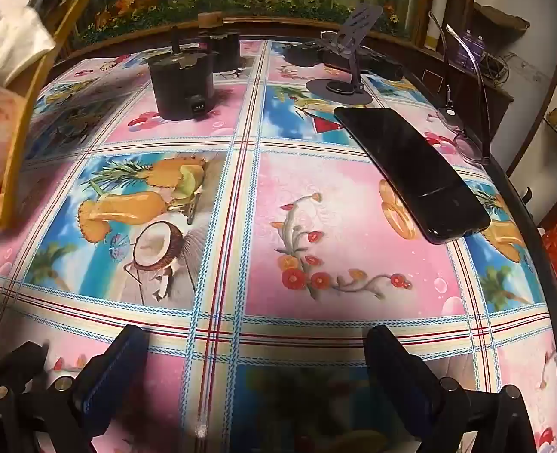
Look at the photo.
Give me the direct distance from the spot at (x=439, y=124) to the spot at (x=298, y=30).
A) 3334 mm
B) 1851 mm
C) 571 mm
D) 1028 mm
D
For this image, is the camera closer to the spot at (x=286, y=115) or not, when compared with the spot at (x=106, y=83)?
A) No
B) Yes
B
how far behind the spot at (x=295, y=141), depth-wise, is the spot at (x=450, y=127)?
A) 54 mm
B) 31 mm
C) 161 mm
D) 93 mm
A
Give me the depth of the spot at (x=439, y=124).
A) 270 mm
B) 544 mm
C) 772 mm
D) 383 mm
A
